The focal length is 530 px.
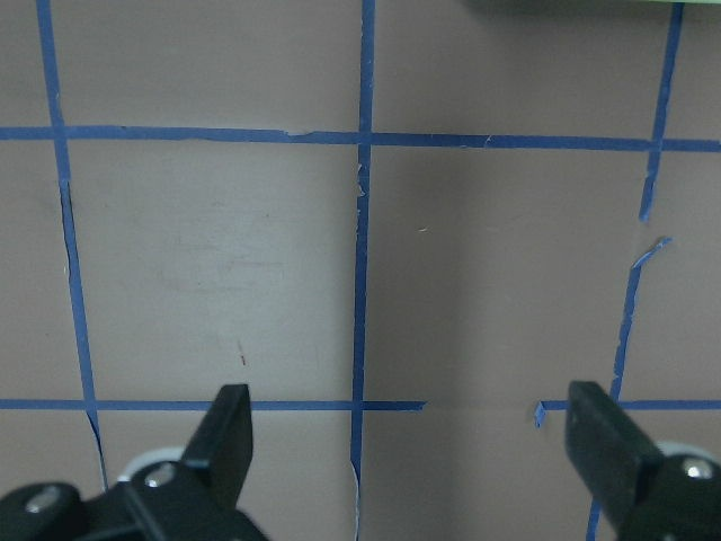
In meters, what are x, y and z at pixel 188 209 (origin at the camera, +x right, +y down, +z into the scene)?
(-0.147, -0.048, 0.427)

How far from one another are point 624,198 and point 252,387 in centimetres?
35.9

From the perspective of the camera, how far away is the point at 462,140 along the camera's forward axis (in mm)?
423

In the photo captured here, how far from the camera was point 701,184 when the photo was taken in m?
0.441

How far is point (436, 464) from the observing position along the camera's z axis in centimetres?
50.1

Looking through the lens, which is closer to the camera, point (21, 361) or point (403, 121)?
point (403, 121)

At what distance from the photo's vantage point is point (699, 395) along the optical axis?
0.493m

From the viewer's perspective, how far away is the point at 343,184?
42.8 cm

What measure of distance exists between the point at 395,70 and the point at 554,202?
0.169m

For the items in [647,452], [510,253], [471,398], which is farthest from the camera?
[471,398]

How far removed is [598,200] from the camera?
44.1cm

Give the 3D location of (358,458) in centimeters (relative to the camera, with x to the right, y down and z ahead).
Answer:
(-1.0, 17.8, 49.5)

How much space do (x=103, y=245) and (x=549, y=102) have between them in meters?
0.379

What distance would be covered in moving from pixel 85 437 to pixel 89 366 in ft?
0.236

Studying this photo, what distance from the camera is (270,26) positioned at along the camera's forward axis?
15.55 inches

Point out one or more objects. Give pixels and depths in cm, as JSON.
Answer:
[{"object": "blue tape grid", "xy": [363, 225], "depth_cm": 43.7}]

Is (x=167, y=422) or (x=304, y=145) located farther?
(x=167, y=422)

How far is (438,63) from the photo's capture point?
1.336ft
